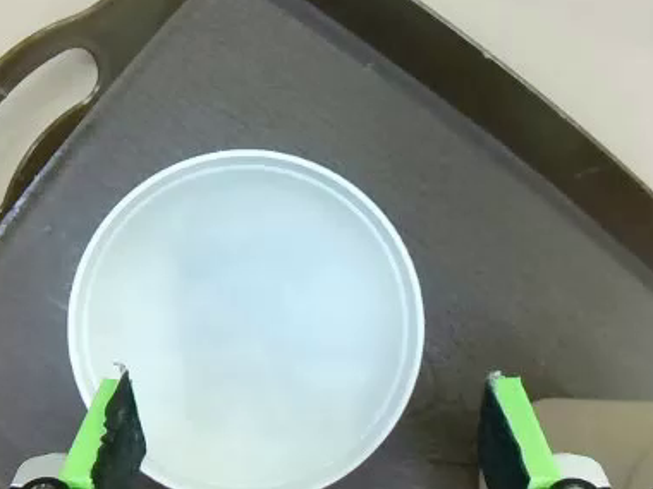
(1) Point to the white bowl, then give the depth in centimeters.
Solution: (244, 323), 21 cm
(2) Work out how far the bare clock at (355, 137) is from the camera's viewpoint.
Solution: Not found.
